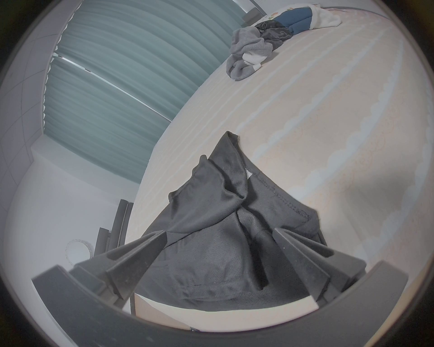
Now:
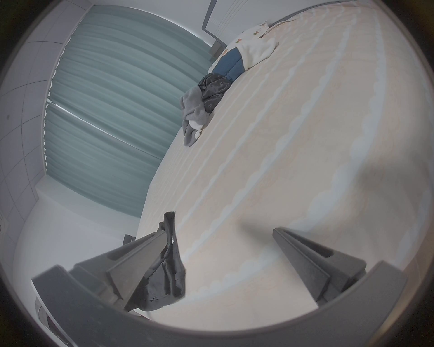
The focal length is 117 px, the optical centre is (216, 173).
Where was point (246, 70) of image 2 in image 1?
[311, 29]
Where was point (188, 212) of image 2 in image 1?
[287, 122]
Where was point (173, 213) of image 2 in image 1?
[236, 137]
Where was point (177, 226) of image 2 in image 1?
[253, 150]
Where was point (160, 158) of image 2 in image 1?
[171, 117]
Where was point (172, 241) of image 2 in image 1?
[246, 173]
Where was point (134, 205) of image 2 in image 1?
[135, 170]
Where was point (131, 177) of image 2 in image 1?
[136, 138]
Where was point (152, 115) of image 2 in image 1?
[170, 71]
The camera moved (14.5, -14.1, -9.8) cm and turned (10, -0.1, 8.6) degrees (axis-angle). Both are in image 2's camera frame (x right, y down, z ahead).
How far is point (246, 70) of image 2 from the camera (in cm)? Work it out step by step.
Same point in image 1: (311, 29)
Lens distortion: too large to triangulate
Depth ≈ 32.9 cm
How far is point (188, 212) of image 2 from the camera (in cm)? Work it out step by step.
Same point in image 1: (287, 122)
Lens distortion: too large to triangulate
Depth ≈ 24.3 cm
